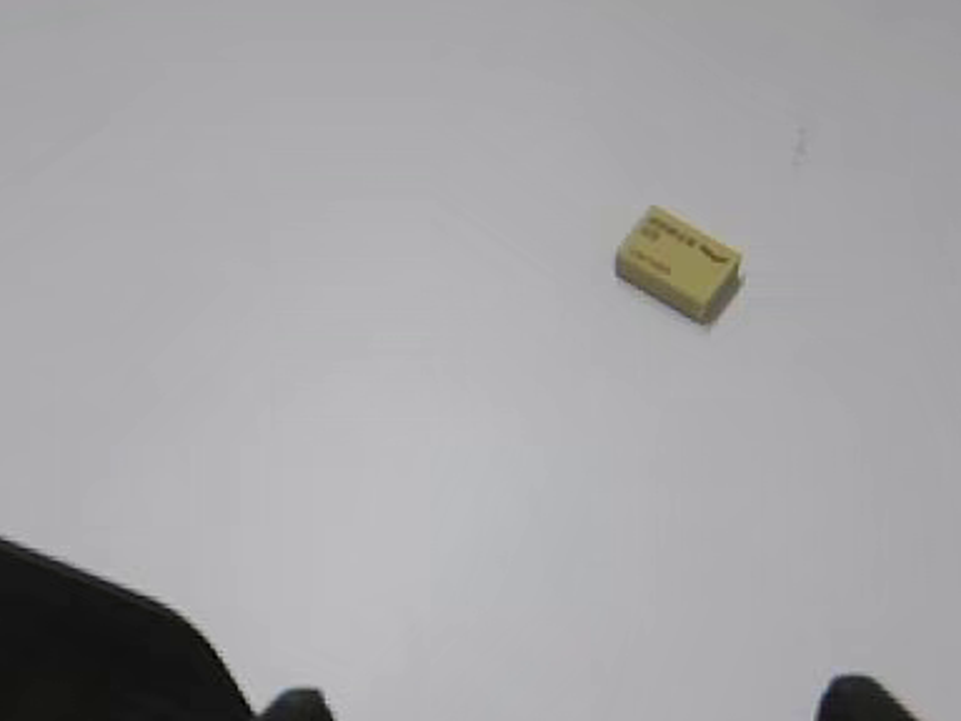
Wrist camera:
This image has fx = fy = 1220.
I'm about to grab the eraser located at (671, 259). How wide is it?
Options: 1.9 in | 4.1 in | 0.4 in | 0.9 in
0.9 in
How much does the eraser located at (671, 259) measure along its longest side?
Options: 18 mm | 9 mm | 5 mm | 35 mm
35 mm
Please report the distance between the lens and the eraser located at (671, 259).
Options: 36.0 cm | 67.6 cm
36.0 cm
